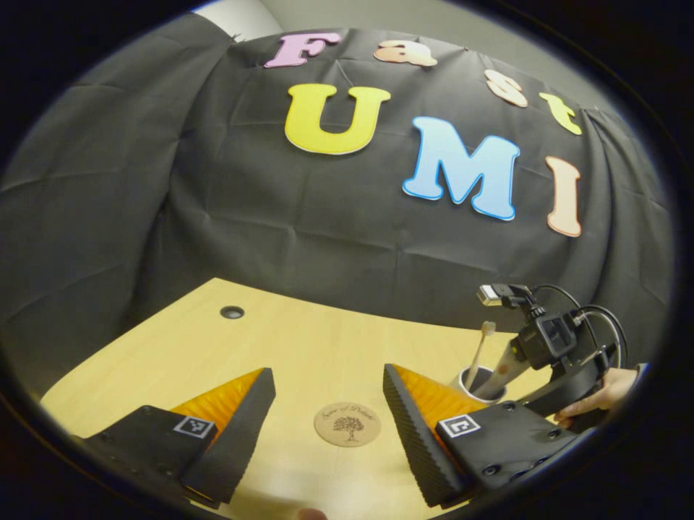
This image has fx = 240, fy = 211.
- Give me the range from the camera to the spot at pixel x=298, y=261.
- 0.754 m
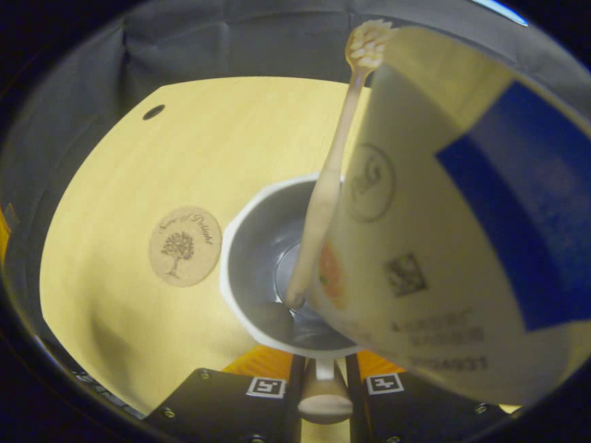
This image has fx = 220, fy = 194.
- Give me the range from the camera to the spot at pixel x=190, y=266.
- 0.194 m
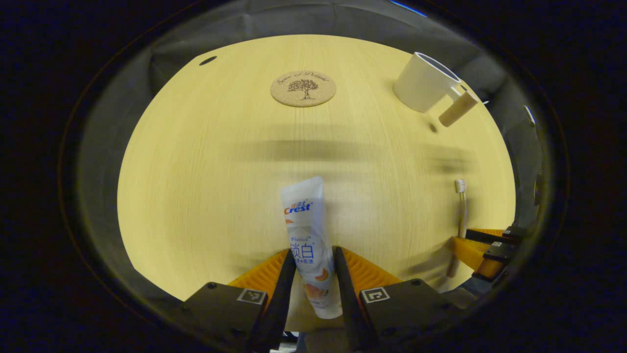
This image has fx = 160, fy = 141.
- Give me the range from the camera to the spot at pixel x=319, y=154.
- 0.170 m
